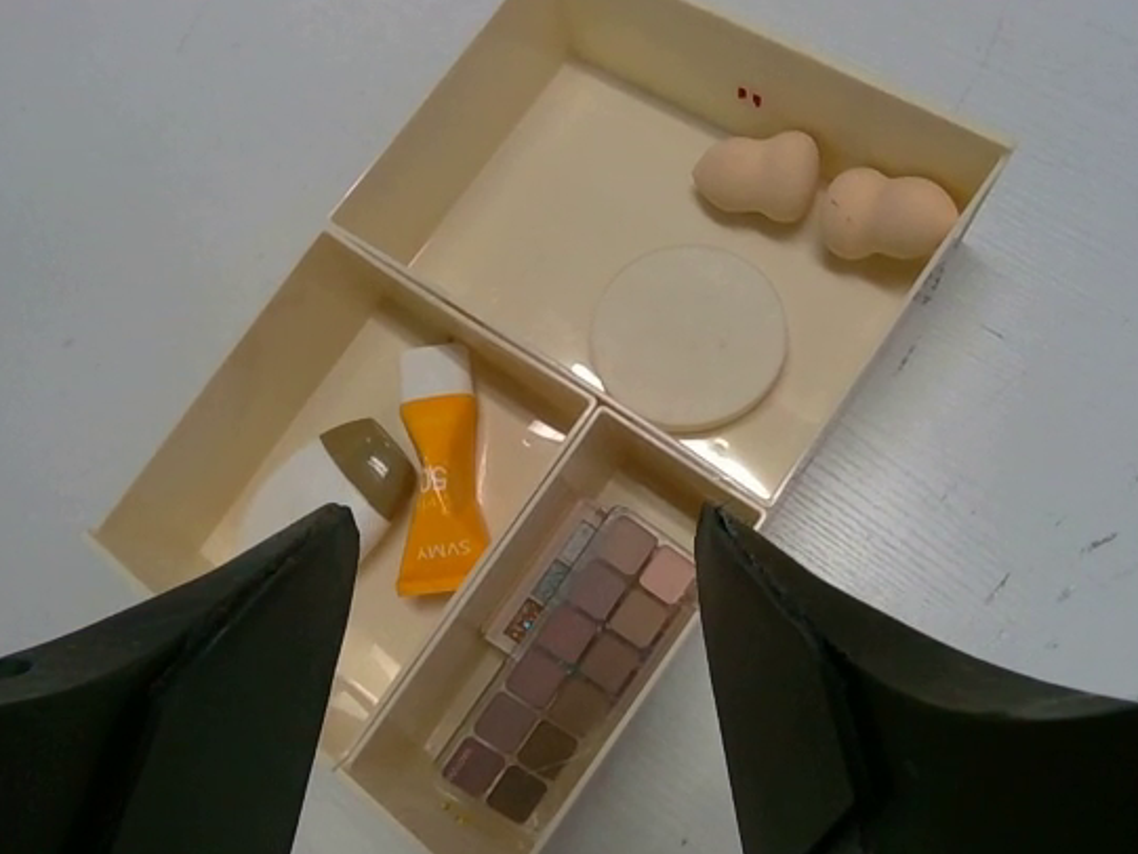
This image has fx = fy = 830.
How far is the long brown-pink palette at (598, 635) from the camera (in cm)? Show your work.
Physical size ≈ 12.3 cm
Endpoints: (484, 801), (663, 543)
Apparent size = √((663 - 484)² + (801 - 543)²) = 314 px
Depth = focal length · physical size / apparent size = 830 · 12.3 / 314 = 32.5 cm
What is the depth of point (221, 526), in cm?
40.1
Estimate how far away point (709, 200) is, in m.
0.387
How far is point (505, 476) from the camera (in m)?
0.379
